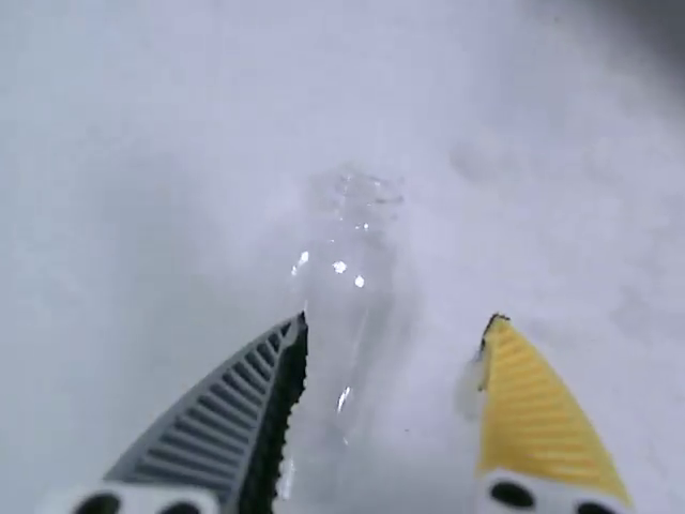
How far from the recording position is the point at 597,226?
14.0cm

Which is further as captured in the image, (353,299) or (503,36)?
(353,299)

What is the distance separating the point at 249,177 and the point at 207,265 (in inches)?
1.57

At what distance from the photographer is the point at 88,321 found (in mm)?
211

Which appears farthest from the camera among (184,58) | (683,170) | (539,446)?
(184,58)

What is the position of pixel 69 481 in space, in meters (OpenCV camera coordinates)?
(-0.139, 0.112, 0.245)

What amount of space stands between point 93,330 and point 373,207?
138 millimetres

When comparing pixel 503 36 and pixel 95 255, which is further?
pixel 95 255

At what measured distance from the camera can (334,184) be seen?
16.0cm

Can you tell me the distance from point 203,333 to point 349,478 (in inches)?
3.23

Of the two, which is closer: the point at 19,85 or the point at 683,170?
the point at 683,170

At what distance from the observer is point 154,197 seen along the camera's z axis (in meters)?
0.183

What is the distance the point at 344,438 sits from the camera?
189 mm

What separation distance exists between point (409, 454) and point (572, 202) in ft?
0.353

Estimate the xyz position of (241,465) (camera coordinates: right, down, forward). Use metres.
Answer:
(-0.018, 0.035, 0.083)

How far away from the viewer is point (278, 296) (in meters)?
0.179

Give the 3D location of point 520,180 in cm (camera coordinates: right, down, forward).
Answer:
(5.2, -2.3, 14.3)

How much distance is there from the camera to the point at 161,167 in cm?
17.8

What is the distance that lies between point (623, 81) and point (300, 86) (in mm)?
92

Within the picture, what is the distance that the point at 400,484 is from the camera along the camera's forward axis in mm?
188

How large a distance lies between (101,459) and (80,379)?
0.143 feet

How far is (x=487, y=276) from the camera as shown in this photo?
0.505ft

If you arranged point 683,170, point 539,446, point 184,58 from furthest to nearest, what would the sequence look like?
point 184,58 > point 683,170 > point 539,446
